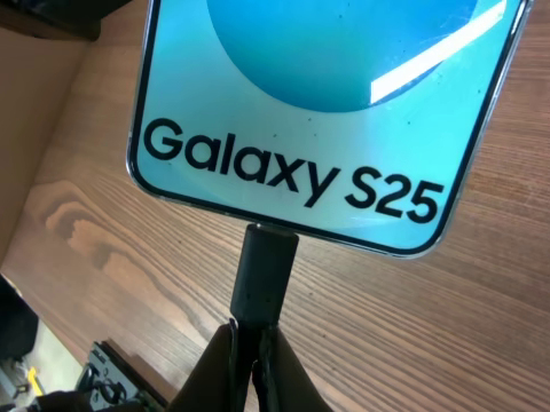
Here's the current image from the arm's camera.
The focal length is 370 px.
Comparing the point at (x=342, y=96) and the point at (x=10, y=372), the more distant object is the point at (x=10, y=372).
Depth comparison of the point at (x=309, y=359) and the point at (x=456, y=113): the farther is the point at (x=309, y=359).
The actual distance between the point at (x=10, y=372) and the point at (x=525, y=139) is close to 270 cm.
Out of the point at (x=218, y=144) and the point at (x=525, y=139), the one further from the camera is the point at (x=525, y=139).
